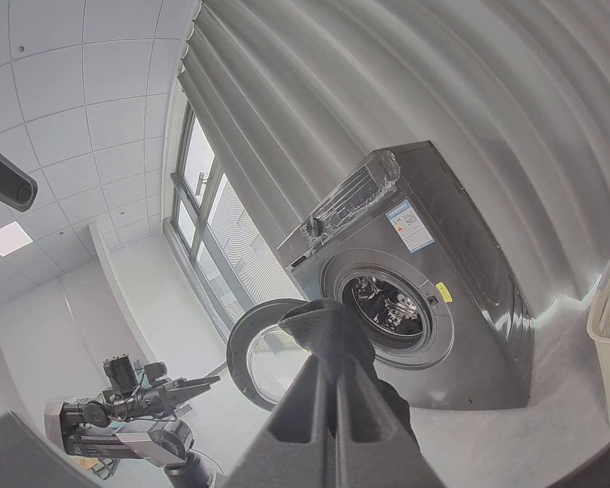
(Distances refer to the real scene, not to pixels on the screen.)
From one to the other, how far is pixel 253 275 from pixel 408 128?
2.346m

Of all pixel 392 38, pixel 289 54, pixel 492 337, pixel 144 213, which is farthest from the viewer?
pixel 144 213

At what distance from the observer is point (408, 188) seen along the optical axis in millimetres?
459

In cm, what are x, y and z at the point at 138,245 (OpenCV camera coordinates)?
(-308.8, 5.2, 383.3)

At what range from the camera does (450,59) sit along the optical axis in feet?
1.716

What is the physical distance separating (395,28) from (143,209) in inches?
156.12

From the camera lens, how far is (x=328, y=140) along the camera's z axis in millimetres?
1038

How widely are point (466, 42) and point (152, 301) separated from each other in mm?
4733

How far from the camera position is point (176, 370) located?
329.9 cm

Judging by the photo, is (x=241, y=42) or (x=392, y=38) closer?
(x=392, y=38)

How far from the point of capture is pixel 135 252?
3.756 m

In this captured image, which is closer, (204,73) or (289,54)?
(289,54)

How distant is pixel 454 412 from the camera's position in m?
0.585

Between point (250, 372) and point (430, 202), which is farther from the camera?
point (250, 372)

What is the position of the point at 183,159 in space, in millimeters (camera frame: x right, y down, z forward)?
(-1623, -1093, 2784)

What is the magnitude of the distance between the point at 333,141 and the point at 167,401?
1.100m

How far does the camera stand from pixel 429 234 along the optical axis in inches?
17.42

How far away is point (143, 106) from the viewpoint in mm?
1852

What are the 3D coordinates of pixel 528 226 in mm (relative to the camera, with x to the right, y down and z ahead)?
(794, -53, 599)

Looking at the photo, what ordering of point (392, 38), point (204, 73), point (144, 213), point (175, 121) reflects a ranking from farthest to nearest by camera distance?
point (144, 213) → point (175, 121) → point (204, 73) → point (392, 38)

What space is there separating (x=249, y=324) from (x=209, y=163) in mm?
2110

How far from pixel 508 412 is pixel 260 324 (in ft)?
2.790

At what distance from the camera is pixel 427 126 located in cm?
67.7
